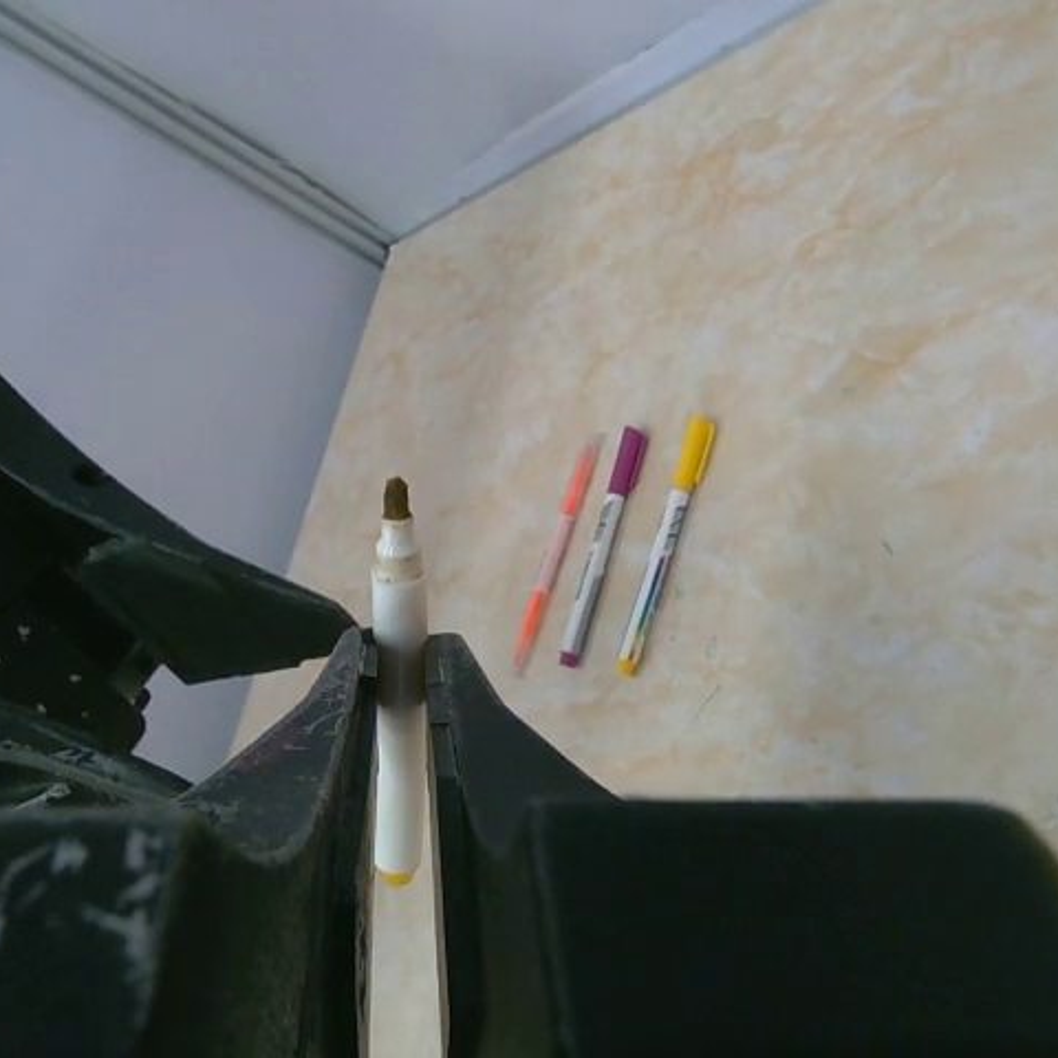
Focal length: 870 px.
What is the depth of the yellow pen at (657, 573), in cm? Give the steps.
True span ≈ 13.7 cm
Edges: (628, 672), (705, 419)
Span in the image = √((705 − 628)² + (672 − 419)²) = 264 px
Depth = focal length × true span ÷ span in the image = 870 × 13.7 ÷ 264 = 45.1 cm
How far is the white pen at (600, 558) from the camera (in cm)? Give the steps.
True span ≈ 13.9 cm
Edges: (569, 667), (637, 430)
Span in the image = √((637 − 569)² + (667 − 430)²) = 247 px
Depth = focal length × true span ÷ span in the image = 870 × 13.9 ÷ 247 = 49.0 cm
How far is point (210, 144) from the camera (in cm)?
84.8
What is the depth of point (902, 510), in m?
0.355
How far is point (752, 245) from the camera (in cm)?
47.9
